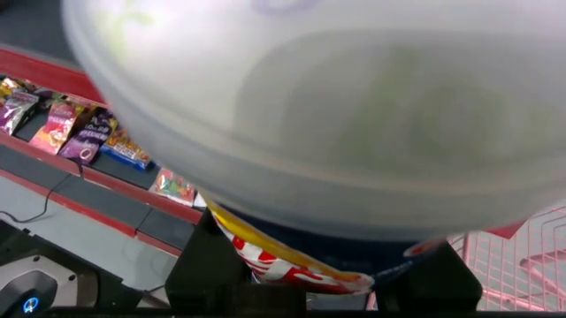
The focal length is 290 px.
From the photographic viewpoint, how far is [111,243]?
1182 mm

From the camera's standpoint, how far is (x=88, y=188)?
122.1 cm

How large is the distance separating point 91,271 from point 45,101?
2.668ft

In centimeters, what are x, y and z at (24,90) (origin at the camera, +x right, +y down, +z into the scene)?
(-83.6, -22.8, 94.6)

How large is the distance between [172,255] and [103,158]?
500 millimetres

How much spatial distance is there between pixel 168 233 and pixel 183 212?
1.463ft

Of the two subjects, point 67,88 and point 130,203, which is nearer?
point 67,88

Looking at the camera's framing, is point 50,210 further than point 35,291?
Yes

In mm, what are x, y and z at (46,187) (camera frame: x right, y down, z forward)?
(-1003, 119, 1242)

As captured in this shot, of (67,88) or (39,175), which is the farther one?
(39,175)

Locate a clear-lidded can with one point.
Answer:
(309, 132)

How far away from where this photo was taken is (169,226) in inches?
44.03

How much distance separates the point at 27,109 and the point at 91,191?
1.419ft

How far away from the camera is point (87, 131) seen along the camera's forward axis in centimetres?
84.1

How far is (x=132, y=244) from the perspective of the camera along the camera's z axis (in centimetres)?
117.1

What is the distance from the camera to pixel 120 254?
1.156m

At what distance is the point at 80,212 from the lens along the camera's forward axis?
4.003 feet

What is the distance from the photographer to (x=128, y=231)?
1147mm
